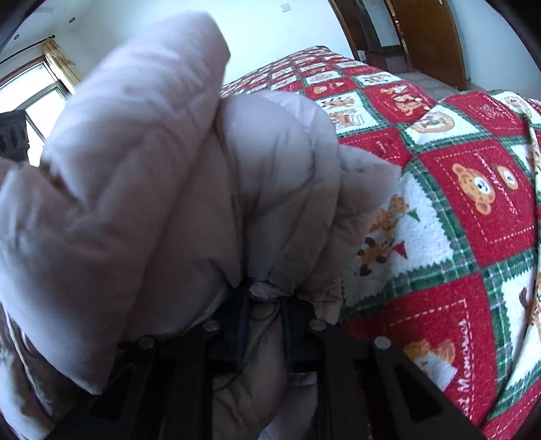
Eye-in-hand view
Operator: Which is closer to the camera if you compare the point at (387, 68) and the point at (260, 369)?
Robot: The point at (260, 369).
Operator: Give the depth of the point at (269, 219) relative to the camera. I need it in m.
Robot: 0.094 meters.
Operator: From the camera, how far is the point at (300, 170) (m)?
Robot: 0.092 meters.
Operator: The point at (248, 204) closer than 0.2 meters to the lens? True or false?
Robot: True.
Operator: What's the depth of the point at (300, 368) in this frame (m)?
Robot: 0.062 meters.
